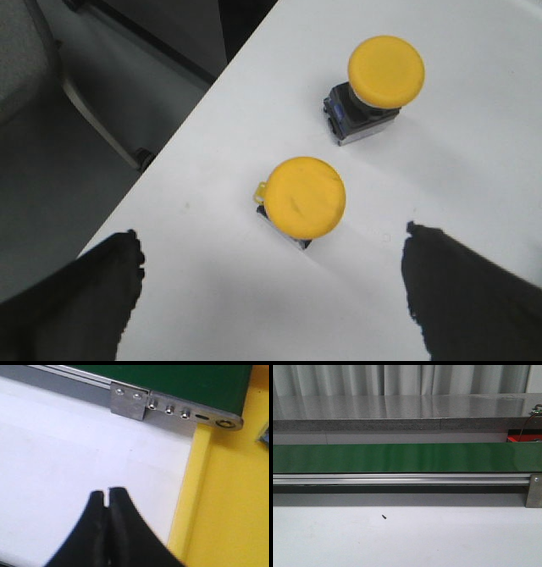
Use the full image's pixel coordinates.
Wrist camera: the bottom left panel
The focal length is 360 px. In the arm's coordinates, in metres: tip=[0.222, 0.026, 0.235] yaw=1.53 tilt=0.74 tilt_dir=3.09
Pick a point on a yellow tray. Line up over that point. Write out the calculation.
Yellow tray: at (252, 538)
Where the gripper would land: (111, 548)
Offset right in the image ≈ 0.127 m
Offset up in the image ≈ 0.006 m
Image right, in the arm's axes = (cos(yaw), sin(yaw)) = (cos(1.53), sin(1.53)) = (0.041, 0.999)
Image up, in the arm's axes = (-sin(yaw), cos(yaw)) = (-0.999, 0.041)
Move = offset right * image right + offset up * image up = 0.127 * (0.041, 0.999) + 0.006 * (-0.999, 0.041) = (-0.001, 0.127) m
Target = tip + move = (0.222, 0.026) + (-0.001, 0.127) = (0.221, 0.153) m
Distance to move = sqrt((-0.001)^2 + 0.127^2) = 0.127 m
Lined up already (within 0.02 m)? 0.127 >= 0.02, so no
